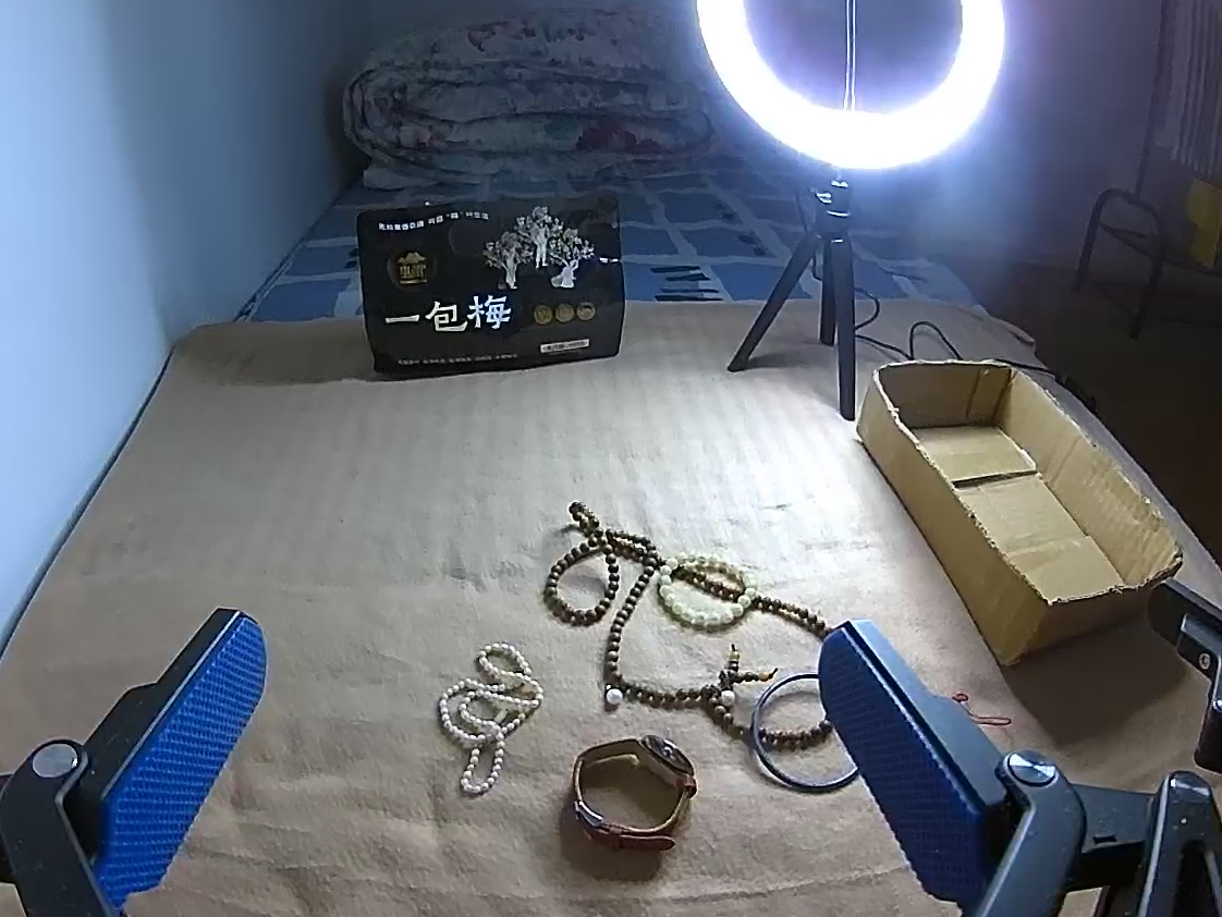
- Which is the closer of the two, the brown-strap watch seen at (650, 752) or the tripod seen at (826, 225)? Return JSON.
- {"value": "brown-strap watch"}
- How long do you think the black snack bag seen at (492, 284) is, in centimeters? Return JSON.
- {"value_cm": 23.8}
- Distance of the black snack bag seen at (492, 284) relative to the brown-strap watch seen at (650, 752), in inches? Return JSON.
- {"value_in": 16.7}
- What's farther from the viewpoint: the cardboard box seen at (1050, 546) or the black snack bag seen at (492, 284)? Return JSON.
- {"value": "black snack bag"}
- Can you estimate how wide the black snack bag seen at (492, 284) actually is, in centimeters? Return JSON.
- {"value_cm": 15.2}
